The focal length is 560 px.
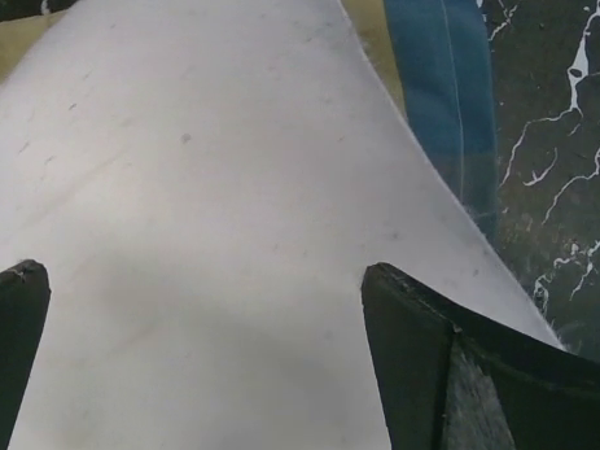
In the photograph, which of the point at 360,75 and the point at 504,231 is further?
the point at 504,231

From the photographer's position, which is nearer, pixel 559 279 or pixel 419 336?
pixel 419 336

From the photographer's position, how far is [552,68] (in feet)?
1.153

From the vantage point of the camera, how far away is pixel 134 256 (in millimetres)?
195

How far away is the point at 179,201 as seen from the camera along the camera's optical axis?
7.77 inches

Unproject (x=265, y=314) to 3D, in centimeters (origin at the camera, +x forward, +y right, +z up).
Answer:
(19.2, -1.2, -3.0)

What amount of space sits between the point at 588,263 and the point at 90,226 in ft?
0.969

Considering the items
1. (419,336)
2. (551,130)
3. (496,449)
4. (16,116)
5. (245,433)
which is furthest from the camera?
(551,130)

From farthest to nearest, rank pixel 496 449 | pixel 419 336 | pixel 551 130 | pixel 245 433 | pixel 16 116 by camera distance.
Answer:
1. pixel 551 130
2. pixel 16 116
3. pixel 245 433
4. pixel 419 336
5. pixel 496 449

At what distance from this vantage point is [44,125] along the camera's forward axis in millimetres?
206

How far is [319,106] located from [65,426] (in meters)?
0.147

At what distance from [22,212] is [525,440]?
18.7 centimetres

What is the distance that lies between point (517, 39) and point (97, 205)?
27.6 cm

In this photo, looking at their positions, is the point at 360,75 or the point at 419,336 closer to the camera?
the point at 419,336

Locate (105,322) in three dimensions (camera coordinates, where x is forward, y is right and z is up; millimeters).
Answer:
(192, -69, -34)

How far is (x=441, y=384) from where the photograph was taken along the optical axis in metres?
0.100

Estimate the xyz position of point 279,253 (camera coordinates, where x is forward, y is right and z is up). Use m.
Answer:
(0.197, -0.008, -0.010)

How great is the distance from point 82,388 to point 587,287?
299mm

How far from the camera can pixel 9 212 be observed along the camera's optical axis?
0.665 feet

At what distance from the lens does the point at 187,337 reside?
0.191 m

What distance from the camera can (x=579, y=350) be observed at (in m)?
0.362

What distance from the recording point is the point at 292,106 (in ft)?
0.695

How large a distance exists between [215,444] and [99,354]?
0.050 m
